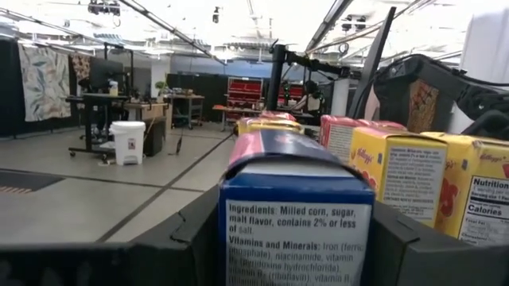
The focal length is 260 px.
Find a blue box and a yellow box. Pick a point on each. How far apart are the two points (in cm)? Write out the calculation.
Blue box: at (297, 199), depth ≈ 7.1 cm
Yellow box: at (398, 157), depth ≈ 17.2 cm
Difference across the image ≈ 8.4 cm
Depth difference = 17.2 - 7.1 = 10.1 cm
Straight-line distance = √(difference across the image² + depth difference²) = √(8.4² + 10.1²) = 13.1 cm
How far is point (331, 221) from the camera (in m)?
0.07
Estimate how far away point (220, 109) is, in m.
6.04
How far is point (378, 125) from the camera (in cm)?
30.4
